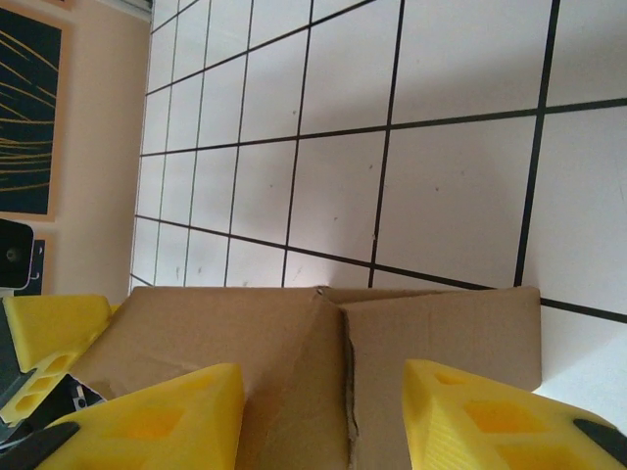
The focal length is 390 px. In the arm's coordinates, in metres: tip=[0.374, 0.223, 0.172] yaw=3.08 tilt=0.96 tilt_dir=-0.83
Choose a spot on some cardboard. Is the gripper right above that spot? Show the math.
Cardboard: pixel (286, 335)
Going straight down, the gripper lands at: (323, 381)
Offset right in the picture ~ -0.010 m
Offset up in the picture ~ 0.010 m
Picture right, in the arm's axes = (cos(yaw), sin(yaw)) = (cos(3.08), sin(3.08)) = (-0.998, 0.062)
Picture up, in the arm's axes = (-sin(yaw), cos(yaw)) = (-0.062, -0.998)
Move = offset right * picture right + offset up * picture up = -0.010 * (-0.998, 0.062) + 0.010 * (-0.062, -0.998) = (0.009, -0.011) m
Goal = tip + move = (0.374, 0.223) + (0.009, -0.011) = (0.383, 0.212) m
Length of the move = sqrt(0.009**2 + (-0.011)**2) = 0.014 m
Lined up (within 0.02 m)? 0.014 < 0.02, so yes
